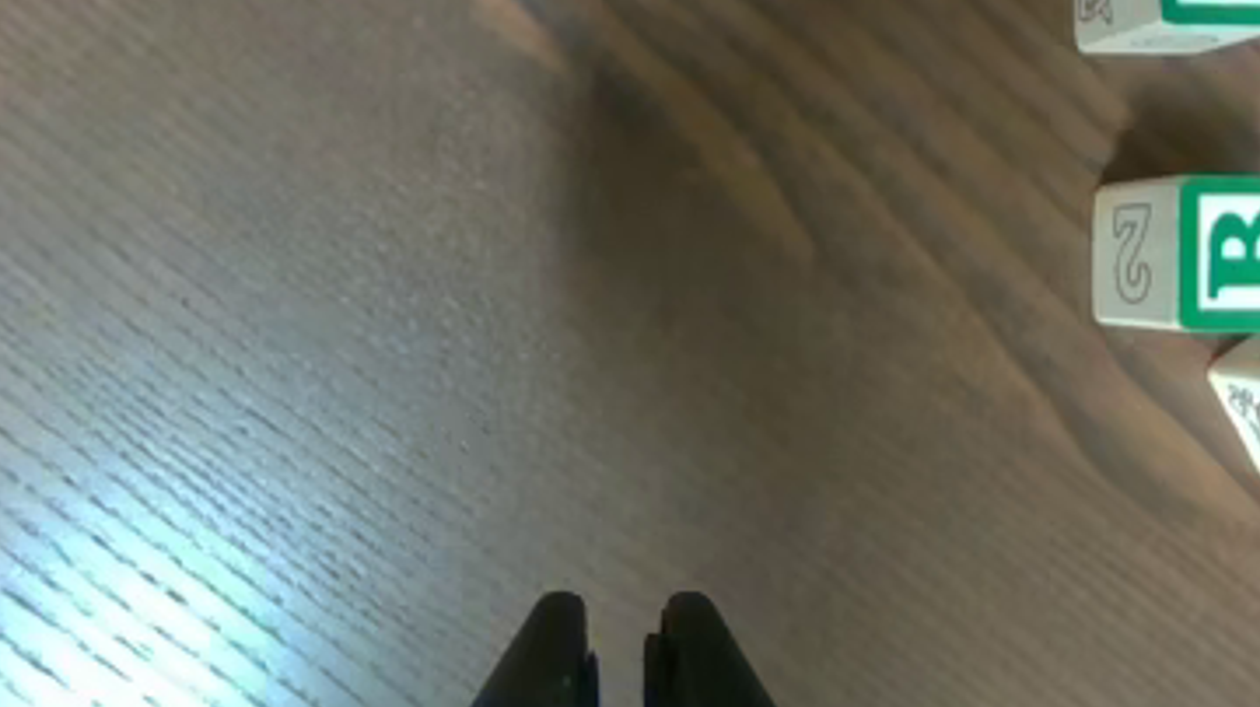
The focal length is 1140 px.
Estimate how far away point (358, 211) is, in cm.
22.7
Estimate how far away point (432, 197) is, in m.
0.229
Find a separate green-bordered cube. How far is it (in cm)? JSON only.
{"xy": [1251, 239], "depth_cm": 22.1}
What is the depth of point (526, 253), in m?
0.231
